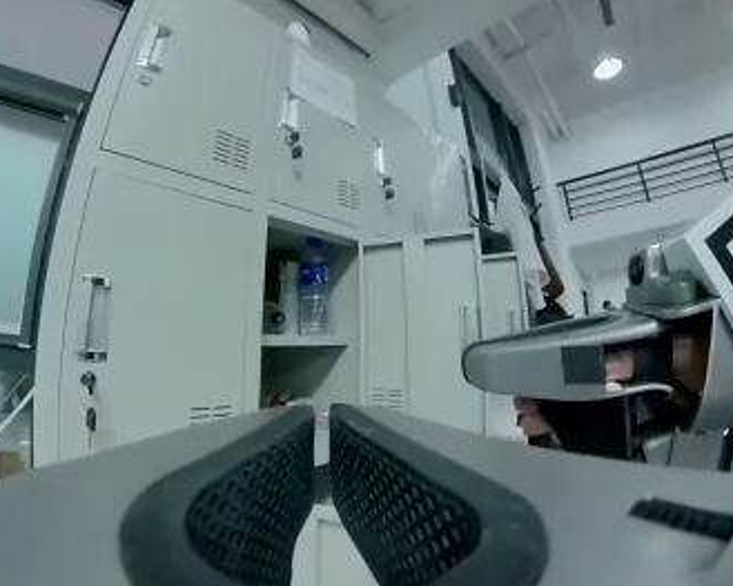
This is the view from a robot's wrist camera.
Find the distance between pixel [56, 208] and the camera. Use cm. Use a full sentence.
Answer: The distance from the camera to pixel [56, 208] is 79.0 cm.
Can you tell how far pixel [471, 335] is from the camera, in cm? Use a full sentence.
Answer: The camera sees pixel [471, 335] at a depth of 67.5 cm.
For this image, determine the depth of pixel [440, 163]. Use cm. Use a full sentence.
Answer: Pixel [440, 163] lies at roughly 124.9 cm from the camera.
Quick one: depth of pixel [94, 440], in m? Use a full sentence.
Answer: Relative to the camera, pixel [94, 440] sits at a depth of 0.342 m.
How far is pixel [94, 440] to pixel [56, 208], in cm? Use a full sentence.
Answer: The straight-line distance between pixel [94, 440] and pixel [56, 208] is 89.7 cm.
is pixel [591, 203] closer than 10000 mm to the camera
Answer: yes
